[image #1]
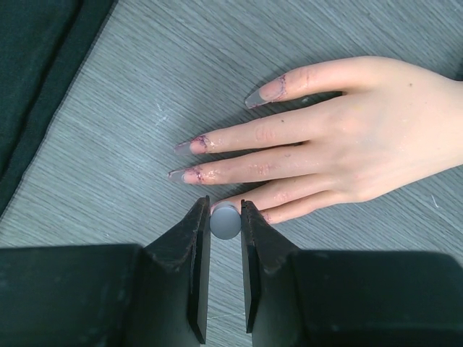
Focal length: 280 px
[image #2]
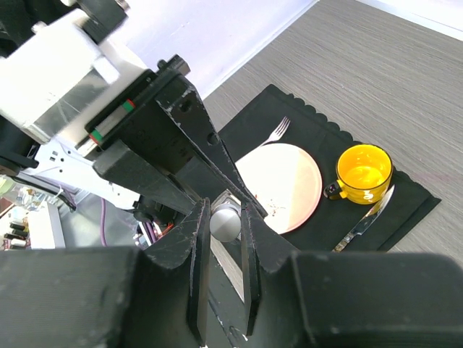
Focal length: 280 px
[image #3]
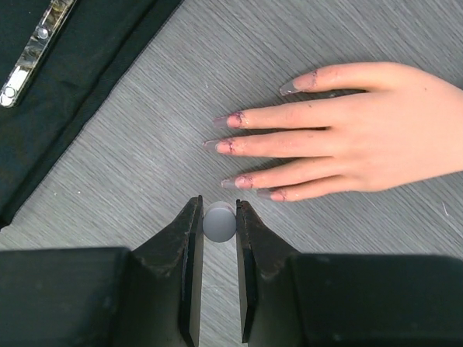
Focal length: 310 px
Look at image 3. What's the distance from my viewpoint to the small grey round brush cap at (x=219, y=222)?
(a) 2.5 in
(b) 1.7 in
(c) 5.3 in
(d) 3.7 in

(c)

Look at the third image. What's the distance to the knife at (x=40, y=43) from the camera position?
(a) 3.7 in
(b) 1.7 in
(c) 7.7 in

(c)

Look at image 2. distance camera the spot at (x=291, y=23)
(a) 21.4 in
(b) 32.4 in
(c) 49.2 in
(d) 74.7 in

(b)

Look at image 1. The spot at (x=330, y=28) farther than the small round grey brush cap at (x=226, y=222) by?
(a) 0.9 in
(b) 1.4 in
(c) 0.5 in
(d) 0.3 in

(b)

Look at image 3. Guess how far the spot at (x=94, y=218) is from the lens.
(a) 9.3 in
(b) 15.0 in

(a)

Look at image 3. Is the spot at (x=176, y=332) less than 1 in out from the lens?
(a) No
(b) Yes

(a)

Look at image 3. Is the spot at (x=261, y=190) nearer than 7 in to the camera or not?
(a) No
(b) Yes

(a)

